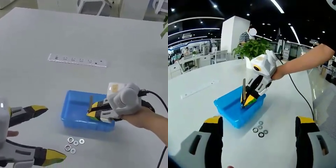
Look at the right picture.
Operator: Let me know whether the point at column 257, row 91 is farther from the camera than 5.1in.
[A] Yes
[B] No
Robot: [A] Yes
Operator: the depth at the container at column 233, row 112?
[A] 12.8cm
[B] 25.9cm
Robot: [B] 25.9cm
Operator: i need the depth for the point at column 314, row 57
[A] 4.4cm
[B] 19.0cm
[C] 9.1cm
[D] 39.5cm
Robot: [B] 19.0cm
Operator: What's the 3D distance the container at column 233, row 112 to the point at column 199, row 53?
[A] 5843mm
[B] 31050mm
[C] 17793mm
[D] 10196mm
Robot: [A] 5843mm
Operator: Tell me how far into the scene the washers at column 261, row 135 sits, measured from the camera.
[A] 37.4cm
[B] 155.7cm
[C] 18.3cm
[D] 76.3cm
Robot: [C] 18.3cm
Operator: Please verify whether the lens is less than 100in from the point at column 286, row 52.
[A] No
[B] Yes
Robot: [A] No
